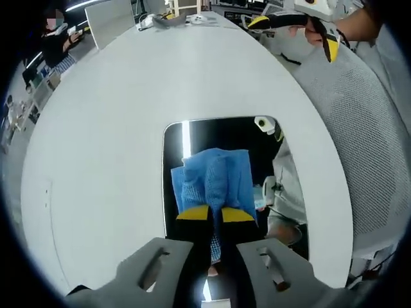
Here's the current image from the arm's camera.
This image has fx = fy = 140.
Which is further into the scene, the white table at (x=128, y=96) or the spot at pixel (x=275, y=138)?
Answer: the white table at (x=128, y=96)
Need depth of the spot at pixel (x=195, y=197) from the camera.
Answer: 11.4 centimeters
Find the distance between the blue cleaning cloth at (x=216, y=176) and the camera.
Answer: 11.5 centimeters
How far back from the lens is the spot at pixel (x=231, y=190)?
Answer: 11.8 centimeters
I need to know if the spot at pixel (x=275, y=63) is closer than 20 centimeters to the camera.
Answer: no
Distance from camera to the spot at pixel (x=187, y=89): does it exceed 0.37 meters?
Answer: no
